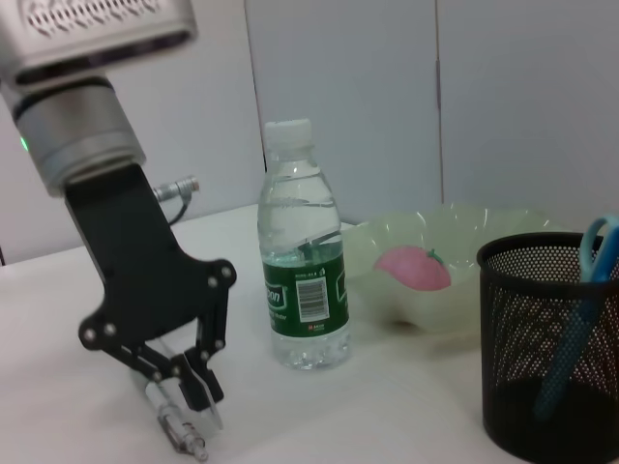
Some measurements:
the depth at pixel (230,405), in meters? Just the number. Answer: 0.399
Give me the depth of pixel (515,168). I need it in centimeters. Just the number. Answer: 55.6
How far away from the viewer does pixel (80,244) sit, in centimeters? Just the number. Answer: 83.3
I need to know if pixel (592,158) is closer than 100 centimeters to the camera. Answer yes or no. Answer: Yes
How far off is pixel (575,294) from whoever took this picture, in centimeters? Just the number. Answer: 27.7
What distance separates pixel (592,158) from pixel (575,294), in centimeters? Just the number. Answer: 25.5
